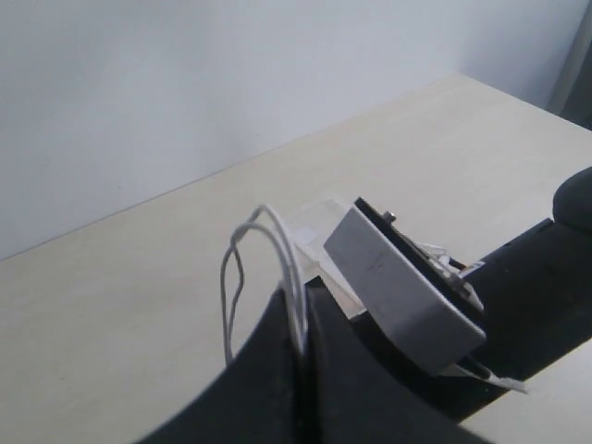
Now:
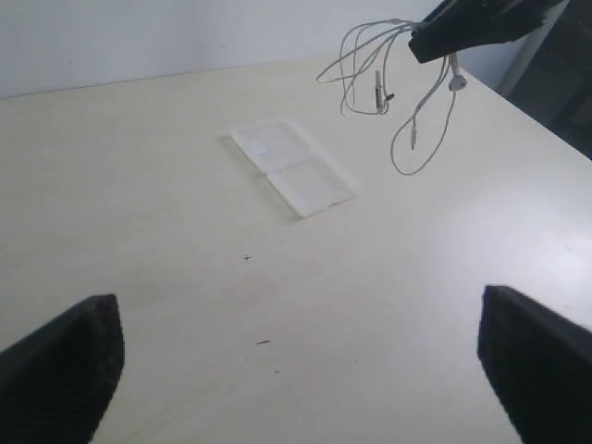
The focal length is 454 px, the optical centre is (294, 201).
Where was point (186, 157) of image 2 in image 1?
[238, 259]
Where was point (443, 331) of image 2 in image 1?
[538, 422]
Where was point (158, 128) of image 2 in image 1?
[209, 232]
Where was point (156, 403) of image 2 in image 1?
out of view
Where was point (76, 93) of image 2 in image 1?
[131, 212]
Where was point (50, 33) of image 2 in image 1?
[100, 167]
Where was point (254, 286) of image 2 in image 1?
hidden
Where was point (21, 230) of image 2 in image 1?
[95, 370]
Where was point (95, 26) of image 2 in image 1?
[139, 150]
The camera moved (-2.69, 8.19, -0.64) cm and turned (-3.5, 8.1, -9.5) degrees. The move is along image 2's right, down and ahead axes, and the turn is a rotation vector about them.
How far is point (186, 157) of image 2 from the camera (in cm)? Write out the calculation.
In image 1: (238, 259)
Lens distortion: small
With the camera's turn undone = (238, 259) rotated by (3.5, -8.1, 9.5) degrees = (165, 217)
Disparity in y = 217 - 157 = 60 px
Pixels from centre = 217 - 201 = 16 px
Depth = (focal length * move down - pixels from centre * move ahead) / disparity = (454 * 8.19 - 16 * (-0.64)) / 60 = (3718.26 - (-10.24)) / 60 = 3728.5 / 60 = 62.1 cm
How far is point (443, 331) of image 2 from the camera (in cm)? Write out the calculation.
In image 1: (538, 422)
Lens distortion: small
With the camera's turn undone = (538, 422) rotated by (3.5, -8.1, 9.5) degrees = (422, 406)
Disparity in y = 406 - 331 = 75 px
Pixels from centre = 406 - 201 = 205 px
Depth = (focal length * move down - pixels from centre * move ahead) / disparity = (454 * 8.19 - 205 * (-0.64)) / 75 = (3718.26 - (-131.2)) / 75 = 3849.46 / 75 = 51.3 cm
